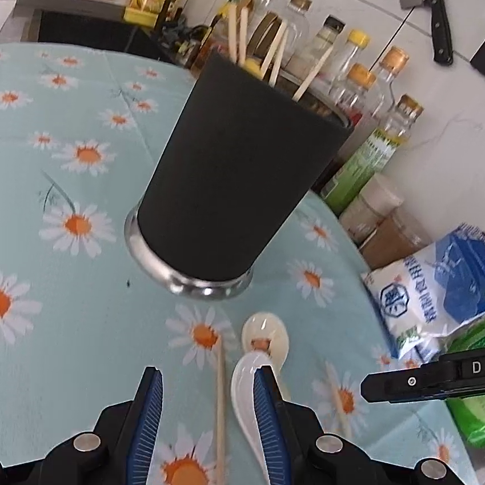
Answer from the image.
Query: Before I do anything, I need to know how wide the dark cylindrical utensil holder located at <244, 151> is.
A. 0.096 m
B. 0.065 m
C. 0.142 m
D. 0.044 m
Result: A. 0.096 m
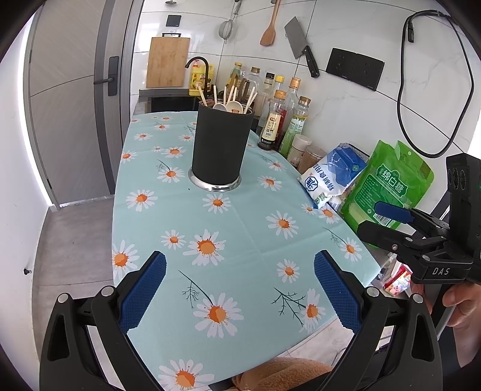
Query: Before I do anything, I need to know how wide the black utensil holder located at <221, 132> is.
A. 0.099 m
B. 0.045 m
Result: A. 0.099 m
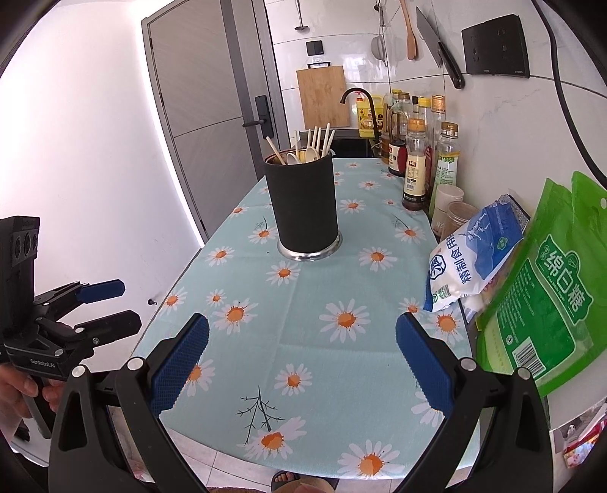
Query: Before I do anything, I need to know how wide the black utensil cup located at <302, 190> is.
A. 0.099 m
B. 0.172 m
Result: A. 0.099 m
